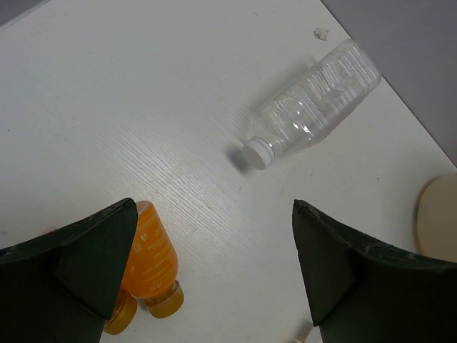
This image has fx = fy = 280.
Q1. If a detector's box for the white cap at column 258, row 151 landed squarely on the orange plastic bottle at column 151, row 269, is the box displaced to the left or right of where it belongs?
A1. left

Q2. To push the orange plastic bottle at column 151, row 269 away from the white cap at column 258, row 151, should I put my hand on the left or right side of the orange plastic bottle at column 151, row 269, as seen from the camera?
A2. right

